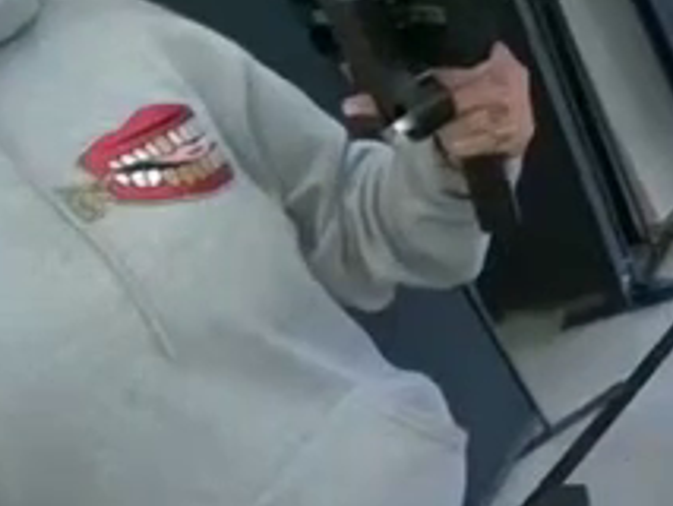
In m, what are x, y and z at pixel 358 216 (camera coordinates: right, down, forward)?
(0.020, -0.027, 0.812)

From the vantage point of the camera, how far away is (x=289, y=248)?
74.5cm

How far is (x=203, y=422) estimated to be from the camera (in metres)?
0.669

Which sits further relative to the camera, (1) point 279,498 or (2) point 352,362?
(2) point 352,362

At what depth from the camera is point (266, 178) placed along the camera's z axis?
2.560 ft

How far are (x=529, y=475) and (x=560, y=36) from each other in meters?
1.231

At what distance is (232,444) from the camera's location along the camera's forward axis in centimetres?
67.9

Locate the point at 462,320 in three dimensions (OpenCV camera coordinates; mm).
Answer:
(302, 160, 2453)

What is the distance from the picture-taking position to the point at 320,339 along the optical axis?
75.0cm

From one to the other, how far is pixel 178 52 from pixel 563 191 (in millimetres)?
2297

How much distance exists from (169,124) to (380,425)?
0.250m

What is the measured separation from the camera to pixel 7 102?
67.0cm

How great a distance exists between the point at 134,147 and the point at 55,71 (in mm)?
64

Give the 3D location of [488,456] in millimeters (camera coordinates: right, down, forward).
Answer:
(361, 489, 2441)

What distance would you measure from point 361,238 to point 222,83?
0.507 feet

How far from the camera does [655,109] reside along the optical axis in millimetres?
3061

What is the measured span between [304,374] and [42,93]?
9.20 inches

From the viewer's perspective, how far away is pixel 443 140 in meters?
0.681

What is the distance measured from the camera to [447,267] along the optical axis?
800 millimetres
